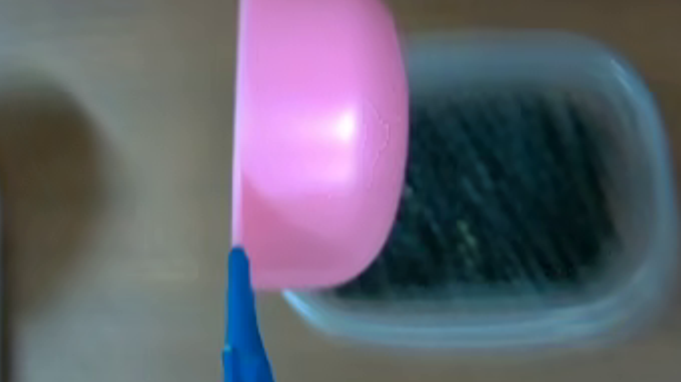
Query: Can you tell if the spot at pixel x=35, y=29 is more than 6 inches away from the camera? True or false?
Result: true
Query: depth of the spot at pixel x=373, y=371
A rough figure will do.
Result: About 13 inches from the camera.
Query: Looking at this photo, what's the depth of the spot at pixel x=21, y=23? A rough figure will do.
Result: I'd estimate 15 inches.
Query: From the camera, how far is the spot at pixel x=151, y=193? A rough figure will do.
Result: Somewhere near 14 inches.
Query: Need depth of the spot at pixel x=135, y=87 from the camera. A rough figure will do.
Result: Roughly 14 inches.
